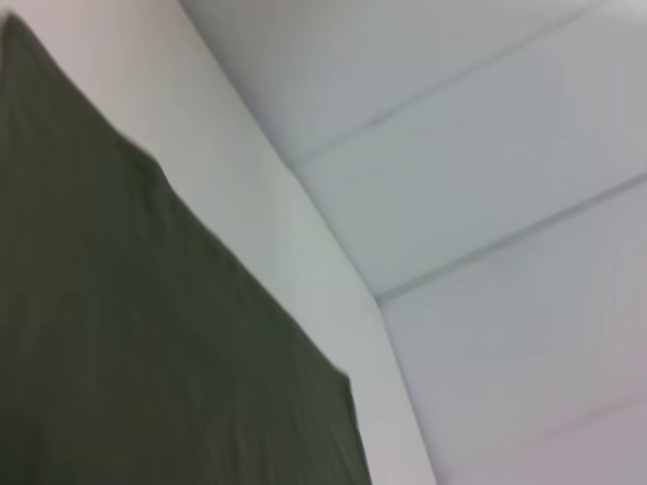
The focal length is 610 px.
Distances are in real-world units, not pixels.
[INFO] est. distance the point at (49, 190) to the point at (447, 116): 31.3 in
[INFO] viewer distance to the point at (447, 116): 40.1 in
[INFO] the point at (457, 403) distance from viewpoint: 42.4 in
